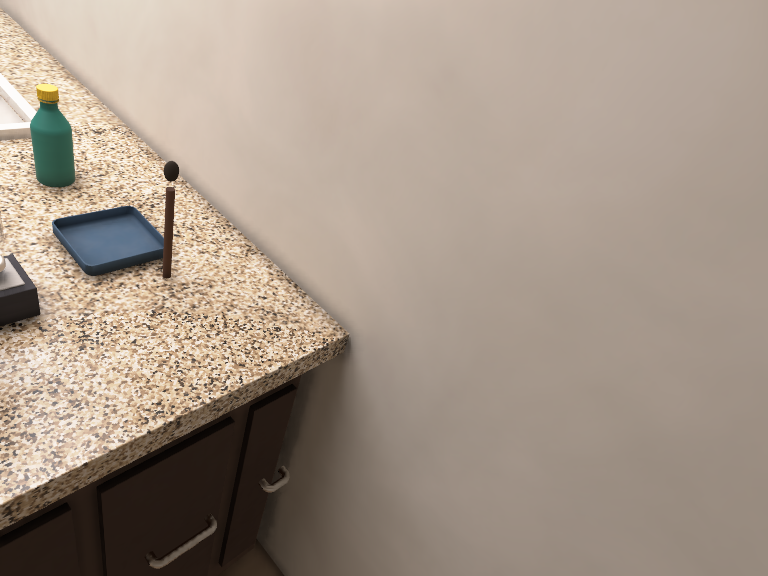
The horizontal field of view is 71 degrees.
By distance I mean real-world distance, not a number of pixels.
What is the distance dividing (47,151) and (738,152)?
1104 mm

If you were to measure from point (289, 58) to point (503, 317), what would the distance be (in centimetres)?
54.0

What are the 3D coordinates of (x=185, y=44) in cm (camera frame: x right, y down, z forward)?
(-39.3, -48.2, 105.8)

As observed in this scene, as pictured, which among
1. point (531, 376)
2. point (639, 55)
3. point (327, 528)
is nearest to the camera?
point (639, 55)

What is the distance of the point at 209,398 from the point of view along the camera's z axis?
78.4 centimetres

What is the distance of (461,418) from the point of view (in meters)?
0.846

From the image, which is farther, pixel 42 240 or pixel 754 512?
pixel 42 240

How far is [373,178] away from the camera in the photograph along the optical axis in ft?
2.699

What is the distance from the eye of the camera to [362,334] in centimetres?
95.1

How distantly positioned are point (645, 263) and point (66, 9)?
59.78 inches

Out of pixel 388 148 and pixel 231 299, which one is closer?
pixel 388 148

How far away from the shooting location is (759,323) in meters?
0.529

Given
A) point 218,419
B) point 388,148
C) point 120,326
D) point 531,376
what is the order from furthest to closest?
point 218,419 > point 120,326 > point 388,148 > point 531,376

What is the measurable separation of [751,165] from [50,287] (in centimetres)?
96.0

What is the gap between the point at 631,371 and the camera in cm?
63.3

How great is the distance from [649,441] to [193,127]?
1.015m

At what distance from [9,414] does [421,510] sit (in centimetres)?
67.3

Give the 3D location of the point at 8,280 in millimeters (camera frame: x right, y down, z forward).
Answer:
(-543, -11, 773)

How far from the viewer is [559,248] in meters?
0.649

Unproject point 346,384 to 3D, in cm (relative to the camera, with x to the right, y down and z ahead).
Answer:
(-7.2, 18.6, 102.8)

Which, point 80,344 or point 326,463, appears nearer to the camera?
point 80,344

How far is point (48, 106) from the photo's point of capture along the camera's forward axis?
98.0cm

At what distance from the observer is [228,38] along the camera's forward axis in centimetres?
96.1
